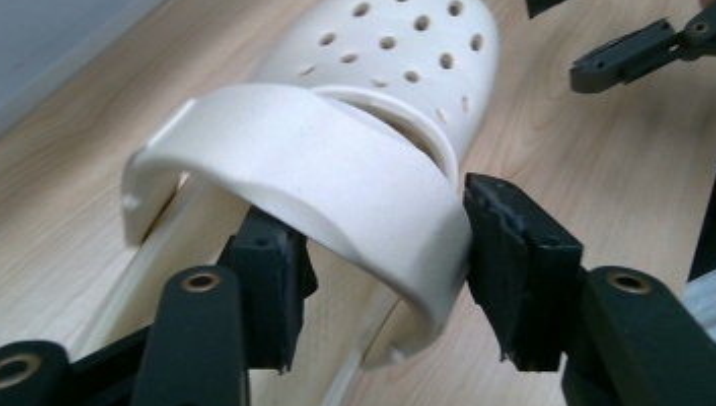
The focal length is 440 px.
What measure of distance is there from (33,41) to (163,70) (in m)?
0.055

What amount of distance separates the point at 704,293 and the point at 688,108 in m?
0.132

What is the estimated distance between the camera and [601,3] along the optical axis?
0.340m

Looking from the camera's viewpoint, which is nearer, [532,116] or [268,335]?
[268,335]

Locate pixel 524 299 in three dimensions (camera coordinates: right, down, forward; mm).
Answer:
(28, 16, 75)

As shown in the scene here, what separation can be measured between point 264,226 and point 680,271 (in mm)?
279

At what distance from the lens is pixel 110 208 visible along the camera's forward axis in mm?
184

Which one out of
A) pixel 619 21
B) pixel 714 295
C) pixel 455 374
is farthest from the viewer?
pixel 619 21

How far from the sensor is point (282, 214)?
0.080m

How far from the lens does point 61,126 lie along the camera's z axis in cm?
18.9

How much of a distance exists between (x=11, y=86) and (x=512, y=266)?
210 millimetres

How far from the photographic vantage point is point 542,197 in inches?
10.01

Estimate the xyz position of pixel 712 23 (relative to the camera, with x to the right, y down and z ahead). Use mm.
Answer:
(144, -73, 183)

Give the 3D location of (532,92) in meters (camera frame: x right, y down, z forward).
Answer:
(0.110, -0.070, 0.282)

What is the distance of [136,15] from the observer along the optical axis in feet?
0.700

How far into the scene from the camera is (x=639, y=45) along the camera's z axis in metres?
0.192

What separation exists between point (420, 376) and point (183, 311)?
15.6 cm

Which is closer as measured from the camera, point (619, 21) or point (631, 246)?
point (631, 246)

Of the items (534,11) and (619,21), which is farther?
(619,21)

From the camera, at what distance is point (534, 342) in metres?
0.078

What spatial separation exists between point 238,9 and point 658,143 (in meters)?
0.282

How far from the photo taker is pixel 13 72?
0.596 feet

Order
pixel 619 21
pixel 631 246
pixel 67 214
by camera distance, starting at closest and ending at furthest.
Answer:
pixel 67 214, pixel 631 246, pixel 619 21
